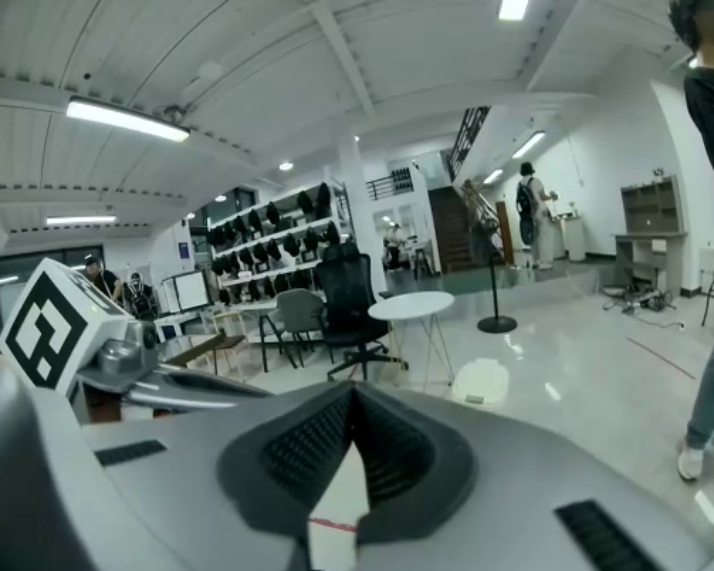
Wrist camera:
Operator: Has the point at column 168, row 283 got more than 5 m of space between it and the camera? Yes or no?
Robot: no
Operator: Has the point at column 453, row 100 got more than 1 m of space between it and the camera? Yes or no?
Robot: yes
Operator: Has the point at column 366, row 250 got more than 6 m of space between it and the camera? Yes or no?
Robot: no
